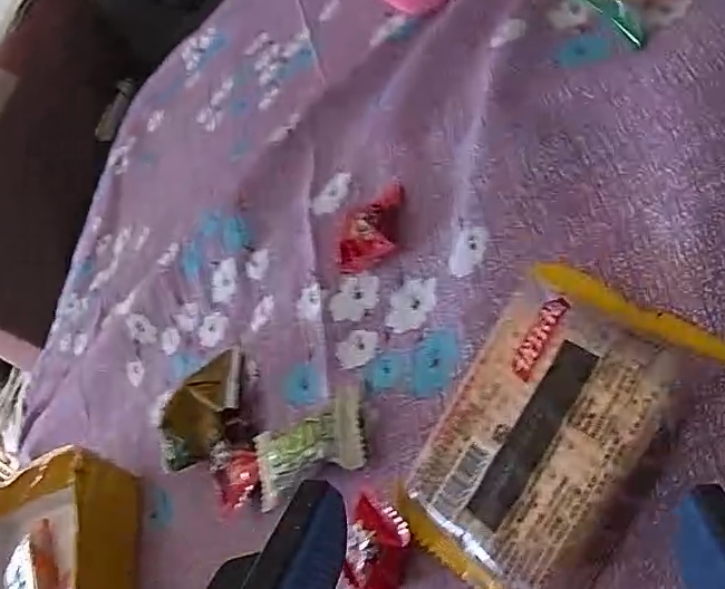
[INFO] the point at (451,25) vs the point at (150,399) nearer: the point at (451,25)
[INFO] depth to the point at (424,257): 0.284 meters
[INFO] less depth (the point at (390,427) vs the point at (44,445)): the point at (390,427)
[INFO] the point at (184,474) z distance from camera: 0.356 meters
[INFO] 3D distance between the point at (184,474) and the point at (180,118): 0.363 meters
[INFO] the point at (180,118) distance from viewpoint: 0.605 meters
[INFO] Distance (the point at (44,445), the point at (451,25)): 0.435 meters
